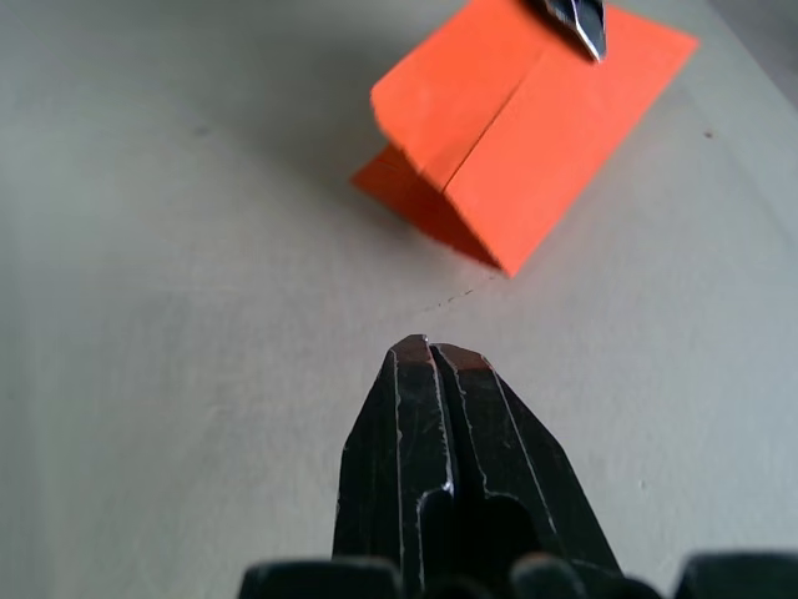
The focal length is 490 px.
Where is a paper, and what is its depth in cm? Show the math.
Position in the image: (500, 121)
Edges: (431, 36), (598, 170)
Apparent size = √((598 - 431)² + (170 - 36)²) = 214 px
Physical size ≈ 7.4 cm
Depth = focal length × physical size / apparent size = 490 × 7.4 / 214 = 16.9 cm
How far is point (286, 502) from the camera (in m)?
0.14
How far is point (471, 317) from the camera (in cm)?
17.2
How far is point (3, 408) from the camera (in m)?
0.14
